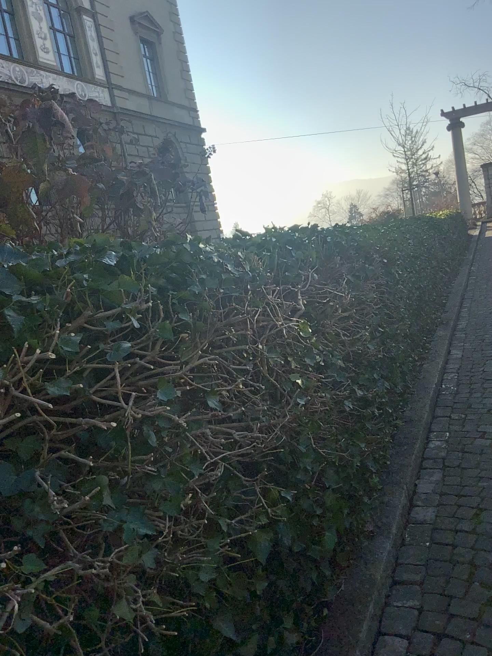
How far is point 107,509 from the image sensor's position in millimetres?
1171

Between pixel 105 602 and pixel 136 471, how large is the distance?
0.27 metres

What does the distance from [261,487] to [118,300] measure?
74cm

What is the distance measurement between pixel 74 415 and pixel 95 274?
14.6 inches

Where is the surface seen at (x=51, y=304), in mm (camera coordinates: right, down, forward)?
(-436, -36, 1224)

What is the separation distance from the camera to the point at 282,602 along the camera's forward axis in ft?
5.48

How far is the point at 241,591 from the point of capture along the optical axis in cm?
145

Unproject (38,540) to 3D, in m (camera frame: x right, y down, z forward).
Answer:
(-0.38, 0.41, 1.00)

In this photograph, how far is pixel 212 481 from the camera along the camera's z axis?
1.54m

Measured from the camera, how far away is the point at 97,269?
1.44 m

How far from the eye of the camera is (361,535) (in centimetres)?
239

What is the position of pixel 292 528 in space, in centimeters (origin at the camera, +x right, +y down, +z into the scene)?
(15, 66, 173)

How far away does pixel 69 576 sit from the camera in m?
1.04

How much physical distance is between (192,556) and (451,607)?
1.32 m

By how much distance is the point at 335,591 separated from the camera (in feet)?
6.90

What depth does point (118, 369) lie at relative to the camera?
1.39 meters
